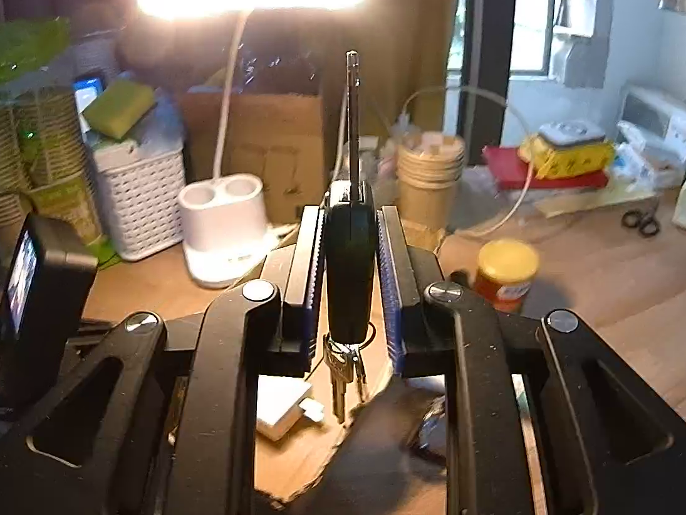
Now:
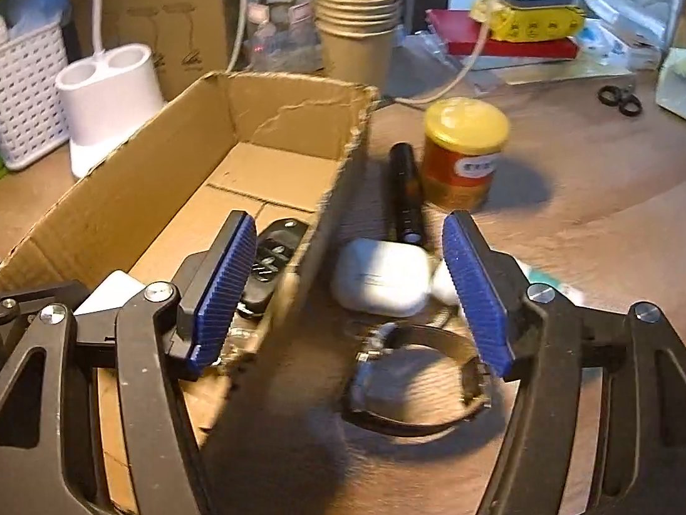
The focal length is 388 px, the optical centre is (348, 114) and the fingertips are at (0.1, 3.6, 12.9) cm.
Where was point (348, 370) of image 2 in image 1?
[413, 426]
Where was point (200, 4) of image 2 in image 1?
[304, 149]
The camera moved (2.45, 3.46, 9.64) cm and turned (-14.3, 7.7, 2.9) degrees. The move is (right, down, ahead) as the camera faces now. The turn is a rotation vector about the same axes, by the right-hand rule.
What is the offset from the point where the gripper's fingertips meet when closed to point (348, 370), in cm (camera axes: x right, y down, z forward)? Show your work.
Same point in image 1: (413, 426)
Lens distortion: too large to triangulate
Depth by eye ~ 16.3 cm
Right of the camera ~ 0.0 cm
Down from the camera ~ 12.8 cm
From the fingertips = (right, down, depth) - fingertips = (0.0, 12.8, 16.3) - (0.1, 3.6, 12.9) = (-0.1, 9.2, 3.4) cm
Between the fingers? no
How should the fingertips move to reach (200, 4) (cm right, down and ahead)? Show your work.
Same point in image 1: (304, 149)
Lens distortion: too large to triangulate
Depth by eye ~ 31.3 cm
Right of the camera ~ -12.9 cm
Down from the camera ~ -9.7 cm
From the fingertips = (right, down, depth) - fingertips = (-12.9, -9.7, 31.3) - (0.1, 3.6, 12.9) = (-13.0, -13.3, 18.4) cm
Between the fingers? no
